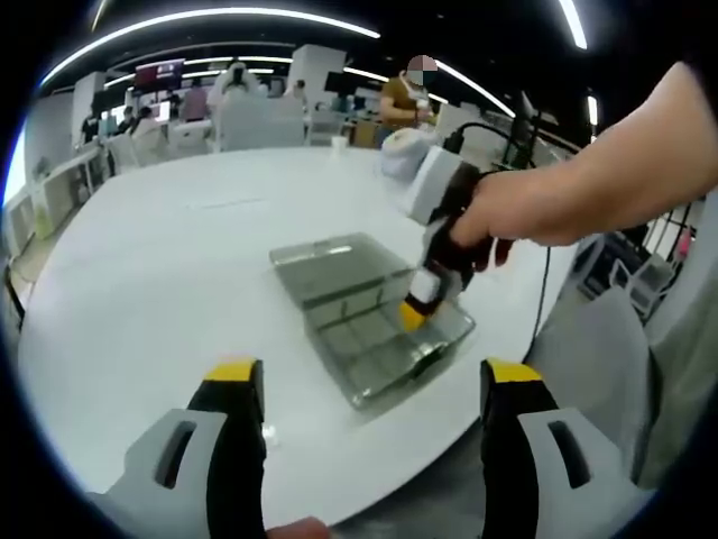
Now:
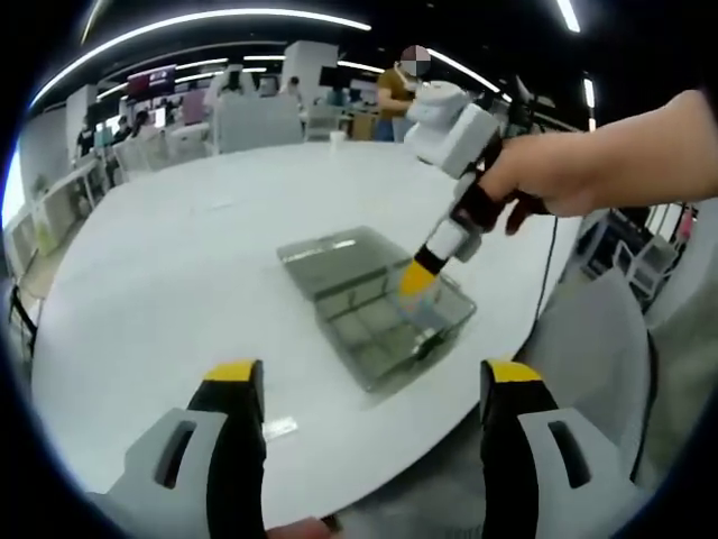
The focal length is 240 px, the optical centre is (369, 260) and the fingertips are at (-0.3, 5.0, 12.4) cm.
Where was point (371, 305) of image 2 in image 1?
[365, 317]
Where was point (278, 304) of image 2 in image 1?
[268, 310]
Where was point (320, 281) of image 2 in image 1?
[312, 288]
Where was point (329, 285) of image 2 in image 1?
[321, 293]
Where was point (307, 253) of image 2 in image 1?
[301, 257]
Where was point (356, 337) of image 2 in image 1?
[347, 350]
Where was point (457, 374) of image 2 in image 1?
[454, 391]
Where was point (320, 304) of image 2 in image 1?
[310, 313]
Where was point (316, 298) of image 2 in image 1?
[307, 306]
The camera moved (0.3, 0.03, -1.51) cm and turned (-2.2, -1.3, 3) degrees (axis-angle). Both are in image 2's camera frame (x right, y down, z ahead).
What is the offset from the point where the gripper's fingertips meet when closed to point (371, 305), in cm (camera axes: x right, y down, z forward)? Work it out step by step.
Same point in image 1: (365, 317)
Lens distortion: small
Without the rotation = (365, 317) rotated by (2.2, 1.3, -3) degrees = (373, 307)
Shift in x = 373 - 371 = 2 px, too small to triangulate
Estimated depth ~ 31.2 cm
Right of the camera = (x - centre x) * depth / focal length = (371 - 369) * 31.2 / 240 = 0.3 cm
Down from the camera = (y - centre y) * depth / focal length = (305 - 260) * 31.2 / 240 = 5.8 cm
From the fingertips = (right, down, depth) - fingertips = (0.3, 5.8, 31.2) - (-0.3, 5.0, 12.4) = (0.6, 0.8, 18.8) cm
Is that point where the fingertips would close? no
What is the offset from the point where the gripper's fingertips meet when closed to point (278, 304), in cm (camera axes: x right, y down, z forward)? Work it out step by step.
Same point in image 1: (268, 310)
Lens distortion: small
Without the rotation = (268, 310) rotated by (2.2, 1.3, -3) degrees = (278, 305)
Shift in y = 305 - 304 = 1 px, too small to triangulate
Estimated depth ~ 29.1 cm
Right of the camera ~ -11.7 cm
Down from the camera ~ 5.7 cm
From the fingertips = (right, down, depth) - fingertips = (-11.7, 5.7, 29.1) - (-0.3, 5.0, 12.4) = (-11.4, 0.7, 16.7) cm
Is that point where the fingertips would close? no
